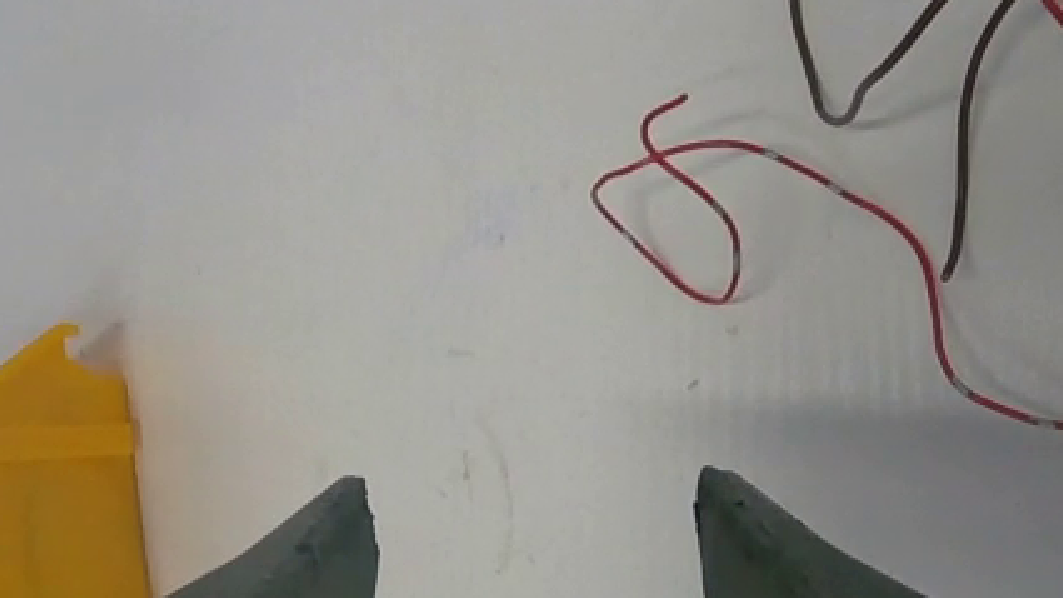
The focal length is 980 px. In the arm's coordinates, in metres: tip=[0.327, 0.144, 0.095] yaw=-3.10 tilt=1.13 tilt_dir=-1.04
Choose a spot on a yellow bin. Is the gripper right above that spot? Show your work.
Yellow bin: at (51, 566)
Spot straight below the gripper: (819, 471)
Error right in the image ≈ -0.335 m
Error up in the image ≈ -0.051 m
Image right, in the arm's axes = (cos(yaw), sin(yaw)) = (cos(-3.10), sin(-3.10)) = (-0.999, -0.042)
Image up, in the arm's axes = (-sin(yaw), cos(yaw)) = (0.042, -0.999)
Move = error right · image right + error up · image up = -0.335 · (-0.999, -0.042) + (-0.051) · (0.042, -0.999) = (0.333, 0.065) m
Goal = tip + move = (0.327, 0.144) + (0.333, 0.065) = (0.660, 0.209) m
Length of the move = √(0.333² + 0.065²) = 0.339 m
Lined up (within 0.02 m)? 0.339 ≥ 0.02, so no
